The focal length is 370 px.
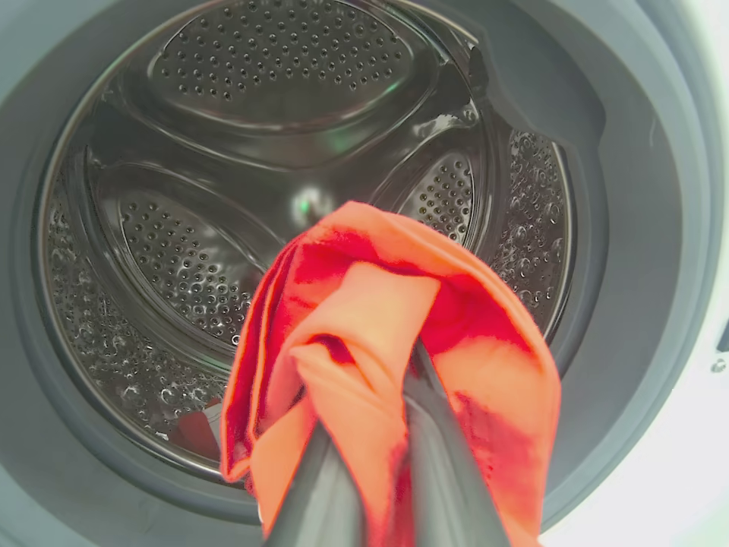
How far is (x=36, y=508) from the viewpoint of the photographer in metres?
0.131

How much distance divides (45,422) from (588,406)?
0.252 meters

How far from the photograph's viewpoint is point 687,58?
105mm

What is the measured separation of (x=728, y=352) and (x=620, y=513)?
11.1cm

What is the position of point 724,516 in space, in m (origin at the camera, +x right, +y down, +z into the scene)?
(0.231, 0.157, 0.220)

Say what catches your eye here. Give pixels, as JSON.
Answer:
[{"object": "steel perforated drum", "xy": [273, 75]}, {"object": "grey rubber ring", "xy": [623, 229]}]

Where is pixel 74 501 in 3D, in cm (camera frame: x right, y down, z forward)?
(-11.9, 9.3, 15.1)

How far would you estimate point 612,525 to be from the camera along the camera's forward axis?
0.694 ft

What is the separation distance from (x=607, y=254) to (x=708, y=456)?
0.474 feet

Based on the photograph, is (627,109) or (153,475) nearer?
(627,109)

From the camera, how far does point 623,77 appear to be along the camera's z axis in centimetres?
11.3

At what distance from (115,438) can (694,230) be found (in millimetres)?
286

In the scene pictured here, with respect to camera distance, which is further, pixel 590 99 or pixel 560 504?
pixel 560 504

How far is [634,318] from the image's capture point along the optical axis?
167mm

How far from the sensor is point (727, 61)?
0.369 ft

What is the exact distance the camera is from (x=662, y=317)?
0.511 ft

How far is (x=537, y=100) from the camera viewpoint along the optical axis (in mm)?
150

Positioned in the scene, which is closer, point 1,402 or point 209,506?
point 1,402
